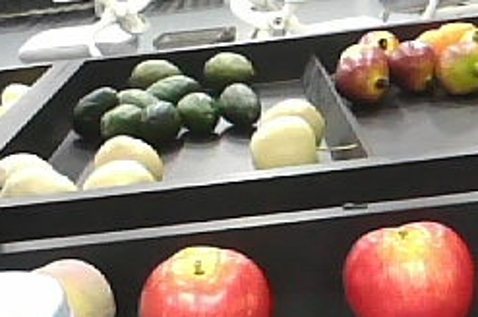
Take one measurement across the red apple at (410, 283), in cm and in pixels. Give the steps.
Actual size ≈ 9.6 cm
Opposite edges: (343, 283), (473, 283)
Size in the image = 473 - 343 = 130 px
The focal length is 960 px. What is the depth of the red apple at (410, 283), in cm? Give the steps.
Distance from the camera = focal length × actual size / size in the image = 960 × 9.6 / 130 = 70.9 cm
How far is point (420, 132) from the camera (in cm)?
122.9
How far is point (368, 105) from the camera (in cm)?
139.1
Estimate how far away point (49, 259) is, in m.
0.819
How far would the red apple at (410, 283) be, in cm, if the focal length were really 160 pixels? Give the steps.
Distance from the camera = focal length × actual size / size in the image = 160 × 9.6 / 130 = 11.8 cm
